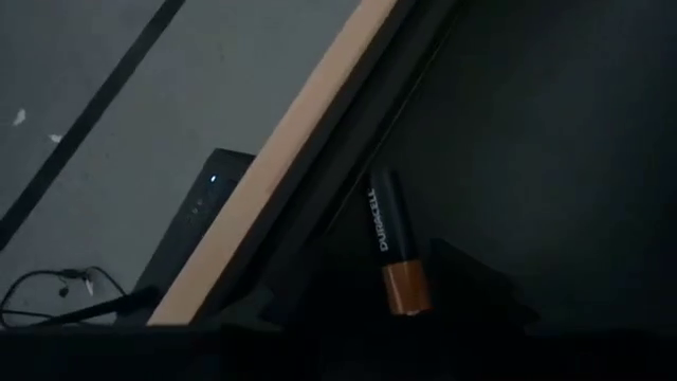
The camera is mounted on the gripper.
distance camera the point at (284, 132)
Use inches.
4.7 inches
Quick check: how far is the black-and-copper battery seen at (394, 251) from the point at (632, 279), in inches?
3.1 inches
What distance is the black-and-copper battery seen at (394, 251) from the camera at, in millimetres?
116 millimetres
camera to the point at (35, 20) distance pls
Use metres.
1.218 metres
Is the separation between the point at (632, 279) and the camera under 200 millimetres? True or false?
true
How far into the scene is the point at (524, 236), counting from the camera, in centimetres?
11.7 centimetres
